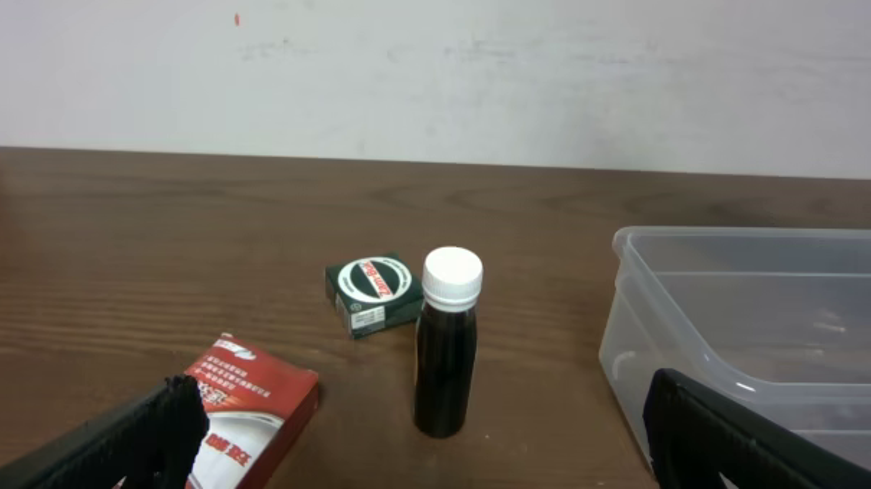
- What's the distance from the claw tips to the small green box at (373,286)? Measure in centimetres.
- About 25.7 centimetres.
- quick check: the bottle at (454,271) left or right of the tool tip
- Right.
